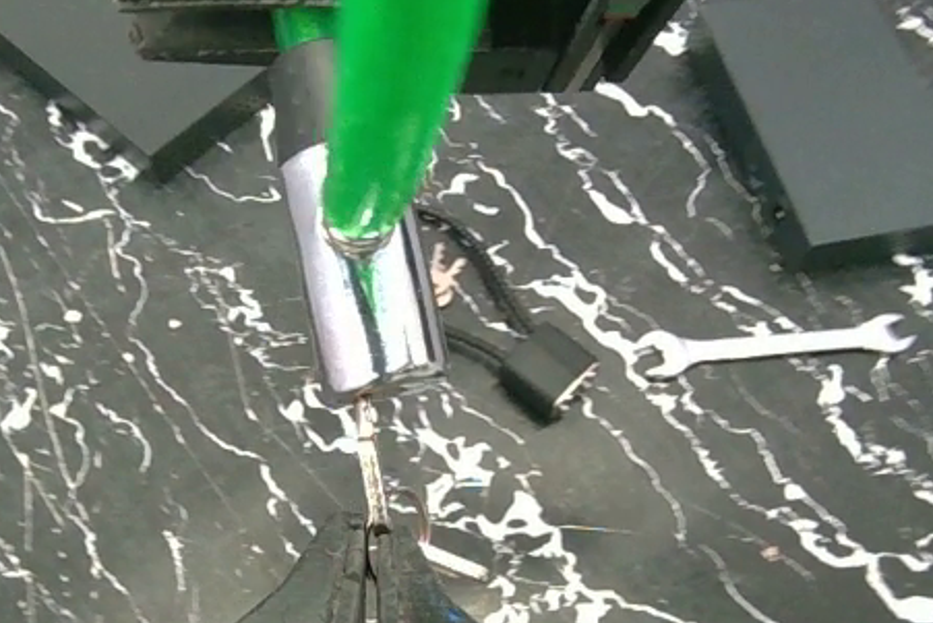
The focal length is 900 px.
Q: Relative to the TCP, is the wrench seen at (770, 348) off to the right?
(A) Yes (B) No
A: A
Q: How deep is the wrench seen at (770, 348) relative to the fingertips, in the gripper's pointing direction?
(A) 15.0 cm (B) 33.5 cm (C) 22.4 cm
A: C
